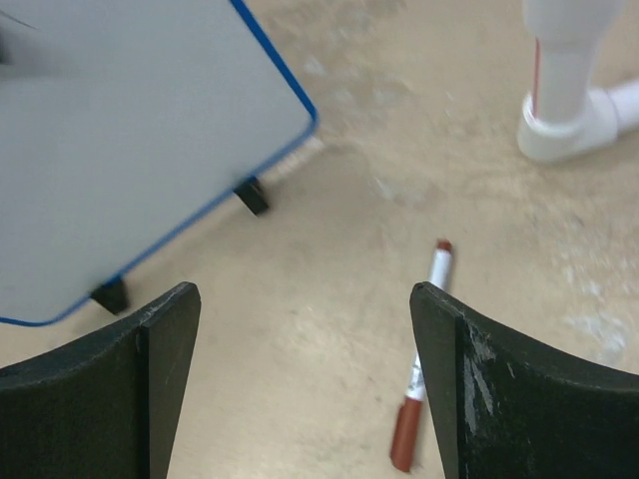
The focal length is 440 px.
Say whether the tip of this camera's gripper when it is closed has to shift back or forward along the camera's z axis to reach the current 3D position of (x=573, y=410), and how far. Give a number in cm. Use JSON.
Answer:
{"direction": "back", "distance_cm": 8.8}

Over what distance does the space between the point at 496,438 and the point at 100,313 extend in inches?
14.75

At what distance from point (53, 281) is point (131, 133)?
15.0 centimetres

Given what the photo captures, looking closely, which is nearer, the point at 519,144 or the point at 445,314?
the point at 445,314

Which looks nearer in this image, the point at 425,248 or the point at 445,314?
the point at 445,314

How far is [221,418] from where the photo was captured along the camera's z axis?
0.31m

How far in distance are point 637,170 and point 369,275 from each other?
6.79 inches

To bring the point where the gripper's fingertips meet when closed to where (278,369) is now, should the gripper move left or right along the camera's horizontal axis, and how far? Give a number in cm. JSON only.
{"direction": "left", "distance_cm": 2.4}

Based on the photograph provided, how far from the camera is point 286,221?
0.34m

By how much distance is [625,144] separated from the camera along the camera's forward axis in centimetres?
26.6

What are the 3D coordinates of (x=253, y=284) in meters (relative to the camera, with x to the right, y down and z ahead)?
(-0.051, 0.035, 0.331)

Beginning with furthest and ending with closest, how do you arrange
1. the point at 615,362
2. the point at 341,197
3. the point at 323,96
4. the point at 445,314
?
the point at 323,96 → the point at 341,197 → the point at 615,362 → the point at 445,314

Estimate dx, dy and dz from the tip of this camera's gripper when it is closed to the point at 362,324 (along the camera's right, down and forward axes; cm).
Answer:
(3.4, 2.9, 14.5)

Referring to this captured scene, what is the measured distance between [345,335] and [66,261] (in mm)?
224

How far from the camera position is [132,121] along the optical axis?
0.27 m

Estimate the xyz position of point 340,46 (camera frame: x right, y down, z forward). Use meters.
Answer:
(0.018, -0.161, 0.364)

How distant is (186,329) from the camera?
134mm

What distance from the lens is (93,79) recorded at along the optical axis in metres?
0.25

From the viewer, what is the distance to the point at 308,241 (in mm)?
325

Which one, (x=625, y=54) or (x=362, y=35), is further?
(x=362, y=35)

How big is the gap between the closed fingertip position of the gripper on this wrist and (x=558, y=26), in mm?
142

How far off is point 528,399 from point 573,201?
0.23 meters

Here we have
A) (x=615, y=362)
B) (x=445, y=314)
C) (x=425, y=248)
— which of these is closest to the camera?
(x=445, y=314)

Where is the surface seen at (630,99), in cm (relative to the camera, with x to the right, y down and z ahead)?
(17.3, -7.8, 24.5)

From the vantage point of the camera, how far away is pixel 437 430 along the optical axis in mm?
122

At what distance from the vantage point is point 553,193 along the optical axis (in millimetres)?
273

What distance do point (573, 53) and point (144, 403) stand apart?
19.9cm
